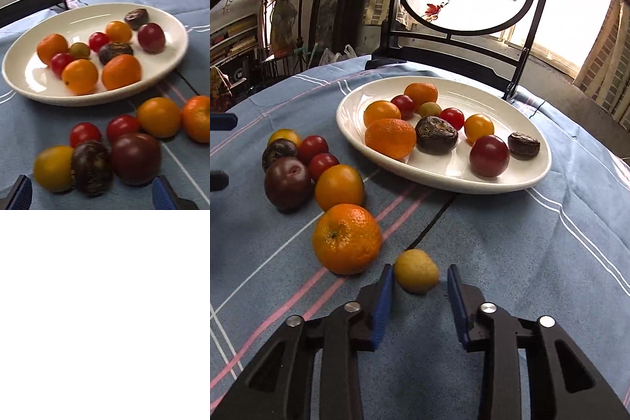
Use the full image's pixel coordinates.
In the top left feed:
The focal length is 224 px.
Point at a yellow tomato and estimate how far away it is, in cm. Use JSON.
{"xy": [54, 168], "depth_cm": 16.6}
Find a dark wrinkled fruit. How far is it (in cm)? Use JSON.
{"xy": [93, 163], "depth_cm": 16.0}
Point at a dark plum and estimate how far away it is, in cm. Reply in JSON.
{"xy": [135, 158], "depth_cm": 15.7}
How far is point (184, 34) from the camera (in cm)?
25.2
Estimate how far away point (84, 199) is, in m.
0.175
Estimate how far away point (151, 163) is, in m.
0.159
